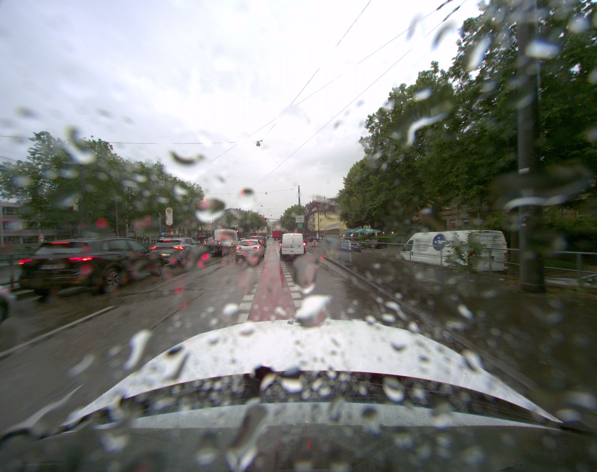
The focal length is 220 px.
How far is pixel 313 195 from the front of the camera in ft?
148

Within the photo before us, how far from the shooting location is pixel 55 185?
3420cm

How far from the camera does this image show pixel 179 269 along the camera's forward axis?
11.8 meters

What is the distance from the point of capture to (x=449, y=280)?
7.42m

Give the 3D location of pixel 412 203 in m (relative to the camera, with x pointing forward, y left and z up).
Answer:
(20.84, -10.20, 2.87)

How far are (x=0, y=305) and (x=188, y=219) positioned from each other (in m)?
72.2

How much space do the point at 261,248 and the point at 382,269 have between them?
8545mm

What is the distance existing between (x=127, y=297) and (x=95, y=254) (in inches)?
56.9

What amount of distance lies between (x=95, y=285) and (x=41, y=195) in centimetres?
4623

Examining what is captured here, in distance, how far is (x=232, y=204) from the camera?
1841 inches

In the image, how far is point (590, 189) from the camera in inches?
512

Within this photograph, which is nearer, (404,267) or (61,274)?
(61,274)

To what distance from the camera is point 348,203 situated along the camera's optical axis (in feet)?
167

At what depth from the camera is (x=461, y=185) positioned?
45.2 ft

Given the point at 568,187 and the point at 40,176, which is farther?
the point at 40,176

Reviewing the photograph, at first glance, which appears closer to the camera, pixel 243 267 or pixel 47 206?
pixel 243 267

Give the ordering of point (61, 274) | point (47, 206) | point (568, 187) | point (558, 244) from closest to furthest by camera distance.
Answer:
1. point (61, 274)
2. point (568, 187)
3. point (558, 244)
4. point (47, 206)

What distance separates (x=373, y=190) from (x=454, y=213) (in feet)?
65.3

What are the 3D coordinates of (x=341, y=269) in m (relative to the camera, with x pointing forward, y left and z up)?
(9.96, -1.72, -1.55)

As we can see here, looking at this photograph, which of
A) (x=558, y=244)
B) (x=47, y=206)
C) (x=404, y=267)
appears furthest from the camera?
(x=47, y=206)

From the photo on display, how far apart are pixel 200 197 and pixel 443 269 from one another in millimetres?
74094

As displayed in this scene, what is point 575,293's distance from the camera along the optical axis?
4.74 m

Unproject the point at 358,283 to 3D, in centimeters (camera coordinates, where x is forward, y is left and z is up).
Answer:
(727, -180, -157)
